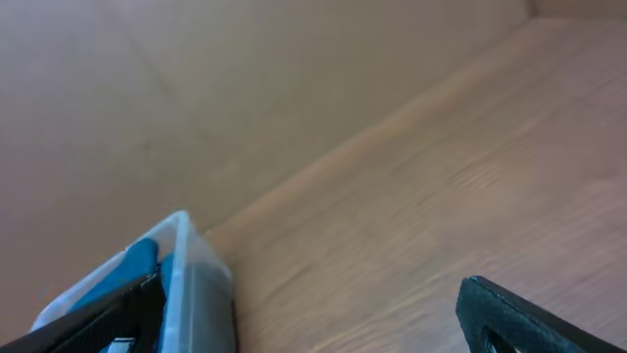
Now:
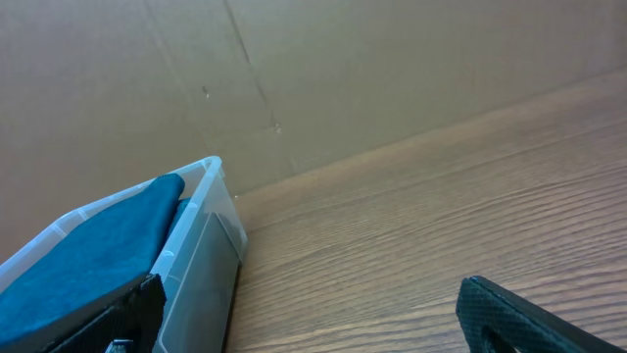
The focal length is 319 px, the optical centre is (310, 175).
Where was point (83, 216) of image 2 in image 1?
[66, 303]
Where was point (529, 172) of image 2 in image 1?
[455, 153]
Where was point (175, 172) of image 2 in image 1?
[146, 236]
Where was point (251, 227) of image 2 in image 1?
[232, 261]
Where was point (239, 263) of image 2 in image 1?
[231, 300]
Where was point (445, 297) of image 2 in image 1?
[412, 287]
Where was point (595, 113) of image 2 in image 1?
[495, 84]
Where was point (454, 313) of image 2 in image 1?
[420, 300]
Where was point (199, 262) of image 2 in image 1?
[198, 322]
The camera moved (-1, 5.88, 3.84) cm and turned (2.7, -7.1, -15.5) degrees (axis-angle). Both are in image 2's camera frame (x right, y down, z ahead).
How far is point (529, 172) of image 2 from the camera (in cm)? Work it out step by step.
Same point in image 1: (455, 153)
Lens distortion: small
Corrected for the turn = (455, 153) rotated by (-2.7, 7.1, 15.5) degrees = (504, 215)
Shift in y = 215 - 172 = 43 px
Pixels from centre = 215 - 175 = 40 px
Depth = (focal length × move down - pixels from centre × move ahead) / shift = (319 × 5.88 - 40 × 3.84) / 43 = (1875.72 - 153.6) / 43 = 1722.12 / 43 = 40.0 cm
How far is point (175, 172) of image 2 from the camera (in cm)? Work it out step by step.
Same point in image 1: (146, 236)
Lens distortion: small
Corrected for the turn = (146, 236) rotated by (-2.7, 7.1, 15.5) degrees = (180, 209)
Shift in y = 209 - 172 = 37 px
Pixels from centre = 209 - 175 = 34 px
Depth = (focal length × move down - pixels from centre × move ahead) / shift = (319 × 5.88 - 34 × 3.84) / 37 = (1875.72 - 130.56) / 37 = 1745.16 / 37 = 47.2 cm
